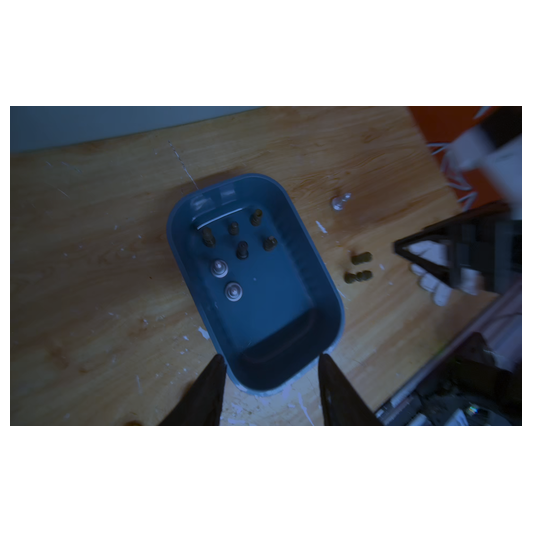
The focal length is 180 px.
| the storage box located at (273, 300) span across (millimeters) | 167 |
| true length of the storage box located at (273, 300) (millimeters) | 248 |
